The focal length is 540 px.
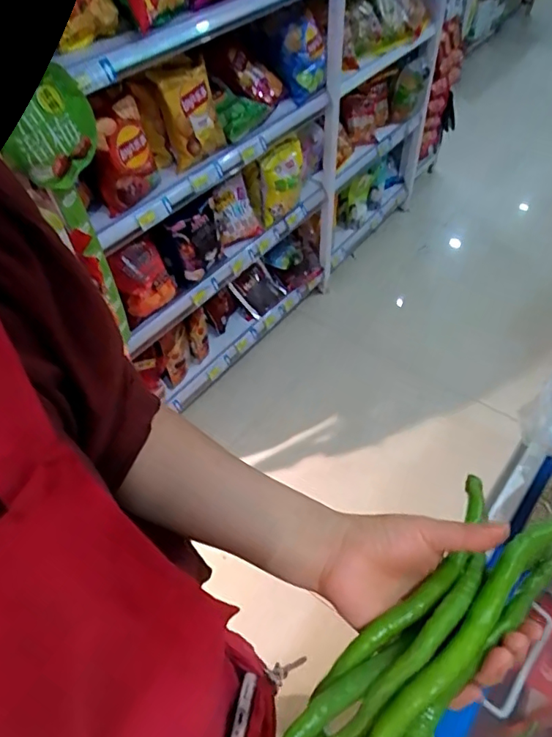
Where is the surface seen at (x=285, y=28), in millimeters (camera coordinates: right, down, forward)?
(25, -845, 1343)

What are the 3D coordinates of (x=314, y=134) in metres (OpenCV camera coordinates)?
(0.120, -0.732, 1.691)

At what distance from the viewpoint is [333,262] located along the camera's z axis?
214.1cm

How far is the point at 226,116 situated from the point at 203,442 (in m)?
1.102

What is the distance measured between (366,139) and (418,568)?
187.0 cm

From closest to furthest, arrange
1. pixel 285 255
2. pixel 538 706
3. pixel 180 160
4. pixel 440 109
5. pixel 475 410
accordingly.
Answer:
pixel 538 706
pixel 180 160
pixel 475 410
pixel 285 255
pixel 440 109

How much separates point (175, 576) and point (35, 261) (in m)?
0.152

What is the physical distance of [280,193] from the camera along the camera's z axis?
61.37 inches

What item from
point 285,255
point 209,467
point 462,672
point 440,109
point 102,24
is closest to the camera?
point 462,672

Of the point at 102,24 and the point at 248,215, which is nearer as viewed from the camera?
the point at 102,24

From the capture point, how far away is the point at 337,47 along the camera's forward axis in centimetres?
143.7

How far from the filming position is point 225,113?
4.230ft

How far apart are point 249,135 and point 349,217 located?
3.157 feet

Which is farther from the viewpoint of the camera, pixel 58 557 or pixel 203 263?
pixel 203 263

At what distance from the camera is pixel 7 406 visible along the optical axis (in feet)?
0.622

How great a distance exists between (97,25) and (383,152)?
136.0 cm

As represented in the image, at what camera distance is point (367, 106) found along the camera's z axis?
1.965 metres

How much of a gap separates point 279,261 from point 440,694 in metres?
1.710

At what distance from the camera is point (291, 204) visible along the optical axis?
5.307ft

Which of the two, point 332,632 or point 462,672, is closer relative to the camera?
point 462,672

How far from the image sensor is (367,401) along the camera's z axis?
2.030m

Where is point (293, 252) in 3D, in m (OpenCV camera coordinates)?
(0.064, -0.411, 1.913)

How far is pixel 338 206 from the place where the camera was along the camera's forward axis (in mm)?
2130
